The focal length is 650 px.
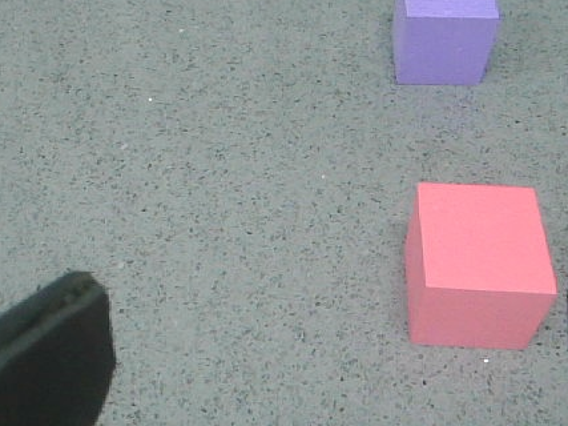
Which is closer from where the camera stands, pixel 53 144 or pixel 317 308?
pixel 317 308

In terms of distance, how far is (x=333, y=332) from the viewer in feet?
1.135

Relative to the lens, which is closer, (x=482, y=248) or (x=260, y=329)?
(x=482, y=248)

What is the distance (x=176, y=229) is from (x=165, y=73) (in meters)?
0.136

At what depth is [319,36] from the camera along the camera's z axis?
488mm

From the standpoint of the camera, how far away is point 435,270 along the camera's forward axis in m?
0.296

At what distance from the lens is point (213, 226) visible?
0.388 metres

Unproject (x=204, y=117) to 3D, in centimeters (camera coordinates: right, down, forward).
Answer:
(-5.3, -6.4, 44.0)

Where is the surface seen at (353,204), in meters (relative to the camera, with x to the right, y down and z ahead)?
(0.042, -0.005, 0.394)

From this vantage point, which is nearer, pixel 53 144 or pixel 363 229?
pixel 363 229

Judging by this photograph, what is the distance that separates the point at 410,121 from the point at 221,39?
159 millimetres

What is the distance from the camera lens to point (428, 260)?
0.300 m

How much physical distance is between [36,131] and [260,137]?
144 mm

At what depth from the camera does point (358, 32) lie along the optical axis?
489 mm

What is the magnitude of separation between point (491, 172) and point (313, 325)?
15.5 centimetres

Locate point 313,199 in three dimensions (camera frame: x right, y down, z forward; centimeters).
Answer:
(1.8, -0.8, 39.7)

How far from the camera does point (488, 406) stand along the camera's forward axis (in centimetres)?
32.0

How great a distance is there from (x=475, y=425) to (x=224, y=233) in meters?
0.169

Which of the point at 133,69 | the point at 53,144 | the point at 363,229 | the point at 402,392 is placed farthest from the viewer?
the point at 133,69

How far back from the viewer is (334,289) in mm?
360

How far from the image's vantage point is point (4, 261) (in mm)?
379

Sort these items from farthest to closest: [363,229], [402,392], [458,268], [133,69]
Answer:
[133,69] → [363,229] → [402,392] → [458,268]

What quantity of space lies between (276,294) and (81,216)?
4.97 inches
